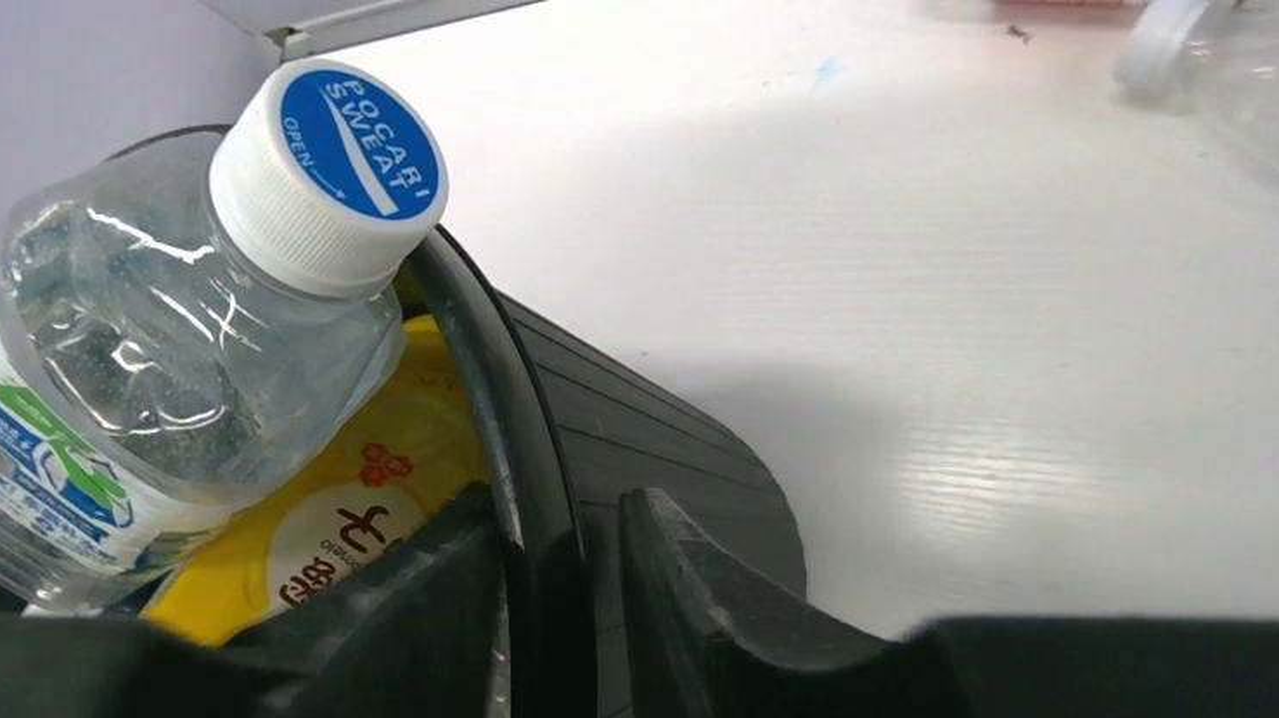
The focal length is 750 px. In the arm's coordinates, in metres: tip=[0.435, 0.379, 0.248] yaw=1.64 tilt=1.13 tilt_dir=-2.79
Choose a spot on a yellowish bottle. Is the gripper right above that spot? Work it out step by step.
Yellowish bottle: at (236, 575)
Spot straight below the gripper: (820, 528)
Error right in the image ≈ -0.090 m
Error up in the image ≈ -0.017 m
Image right, in the arm's axes = (cos(yaw), sin(yaw)) = (cos(1.64), sin(1.64)) = (-0.069, 0.998)
Image up, in the arm's axes = (-sin(yaw), cos(yaw)) = (-0.998, -0.069)
Move = error right × image right + error up × image up = -0.090 × (-0.069, 0.998) + (-0.017) × (-0.998, -0.069) = (0.023, -0.089) m
New position = tip + move = (0.435, 0.379) + (0.023, -0.089) = (0.458, 0.290) m
Length of the move = √(0.023² + (-0.089)²) = 0.092 m
Lined up (within 0.02 m)? 0.092 ≥ 0.02, so no
